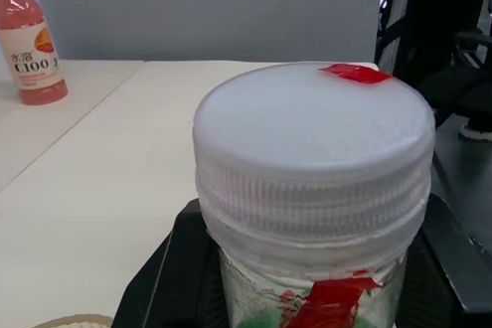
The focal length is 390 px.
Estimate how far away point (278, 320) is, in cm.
6.3
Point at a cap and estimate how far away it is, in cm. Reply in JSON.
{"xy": [312, 203], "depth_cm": 5.2}
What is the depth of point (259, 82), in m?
0.067
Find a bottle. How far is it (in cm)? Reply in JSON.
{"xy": [17, 17], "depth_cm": 49.1}
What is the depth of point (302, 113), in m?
0.059
